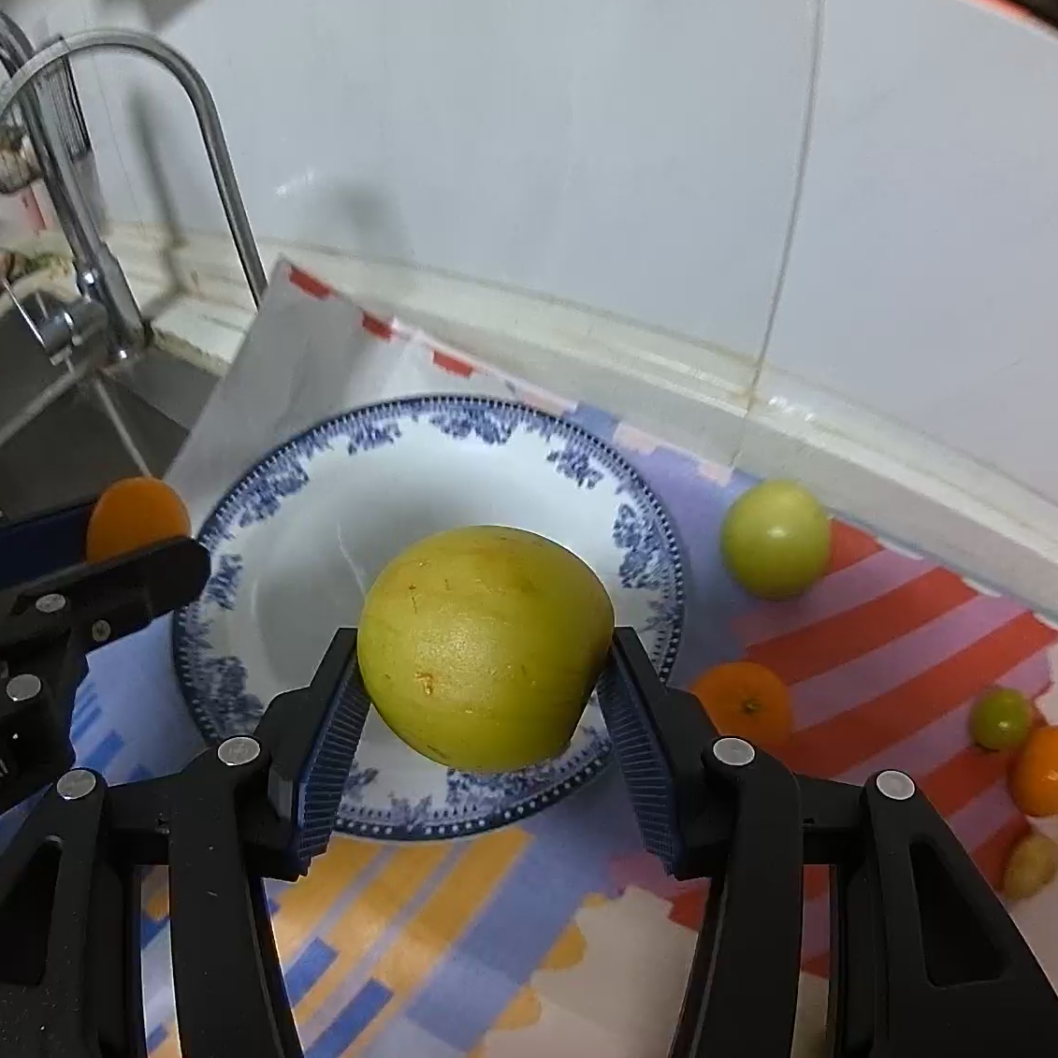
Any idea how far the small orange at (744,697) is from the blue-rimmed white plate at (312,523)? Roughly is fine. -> Roughly 20 centimeters in a straight line.
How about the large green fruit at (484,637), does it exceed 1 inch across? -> yes
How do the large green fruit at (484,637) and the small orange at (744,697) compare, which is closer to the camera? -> Should be the large green fruit.
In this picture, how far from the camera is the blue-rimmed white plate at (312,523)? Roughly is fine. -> Maybe 26 centimeters.
